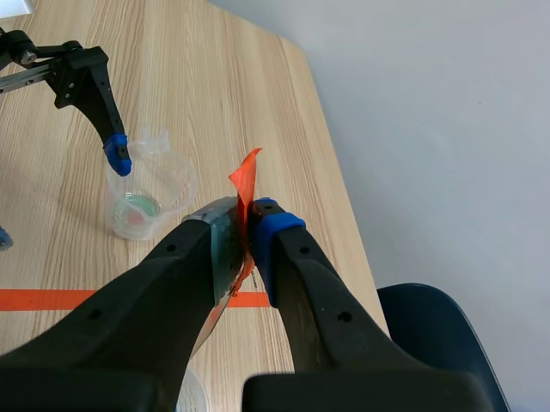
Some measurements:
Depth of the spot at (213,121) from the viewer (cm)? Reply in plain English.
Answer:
The depth of the spot at (213,121) is 56.9 cm.
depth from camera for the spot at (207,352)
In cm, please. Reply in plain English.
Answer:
The depth of the spot at (207,352) is 38.0 cm.
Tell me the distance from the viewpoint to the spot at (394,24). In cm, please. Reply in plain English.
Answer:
Seen from the camera, the spot at (394,24) lies at a depth of 75.2 cm.
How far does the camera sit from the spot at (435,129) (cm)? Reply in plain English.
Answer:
The distance between the lens and the spot at (435,129) is 86.7 cm.
